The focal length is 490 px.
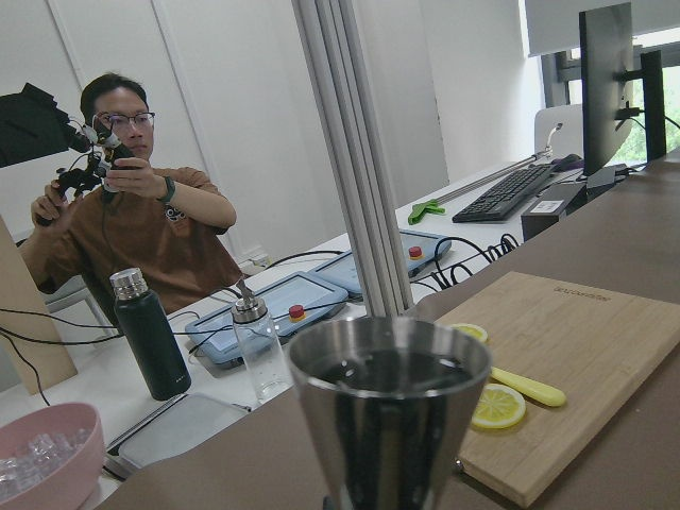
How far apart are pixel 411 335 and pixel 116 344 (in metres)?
1.103

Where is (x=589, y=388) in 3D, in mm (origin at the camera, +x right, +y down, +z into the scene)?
(232, 122, 460)

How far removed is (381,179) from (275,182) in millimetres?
2191

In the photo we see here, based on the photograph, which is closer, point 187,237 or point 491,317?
point 491,317

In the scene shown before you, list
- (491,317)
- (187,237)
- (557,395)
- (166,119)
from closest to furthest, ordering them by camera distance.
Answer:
(557,395) < (491,317) < (187,237) < (166,119)

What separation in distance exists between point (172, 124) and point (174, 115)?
48 millimetres

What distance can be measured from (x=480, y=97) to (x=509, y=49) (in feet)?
1.212

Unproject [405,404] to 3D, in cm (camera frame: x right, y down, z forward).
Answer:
(1.4, 3.2, 10.9)

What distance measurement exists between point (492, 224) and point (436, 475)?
3.943 ft

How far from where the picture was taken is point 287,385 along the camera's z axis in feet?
2.459

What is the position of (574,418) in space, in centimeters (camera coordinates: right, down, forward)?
(20.4, 14.0, 43.1)

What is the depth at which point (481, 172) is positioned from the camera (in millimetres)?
1834

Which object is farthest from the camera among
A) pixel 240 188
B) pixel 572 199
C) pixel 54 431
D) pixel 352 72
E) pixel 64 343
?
pixel 240 188

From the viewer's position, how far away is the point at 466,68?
2.533 metres

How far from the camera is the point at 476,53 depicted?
256.4 cm

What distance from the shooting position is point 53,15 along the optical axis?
2.044m

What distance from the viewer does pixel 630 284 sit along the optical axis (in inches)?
25.55

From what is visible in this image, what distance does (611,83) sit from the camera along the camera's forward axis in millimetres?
1070

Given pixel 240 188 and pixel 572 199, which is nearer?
pixel 572 199

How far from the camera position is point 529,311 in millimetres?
609

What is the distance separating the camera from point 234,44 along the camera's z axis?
250.9 centimetres

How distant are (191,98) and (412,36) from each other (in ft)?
3.643
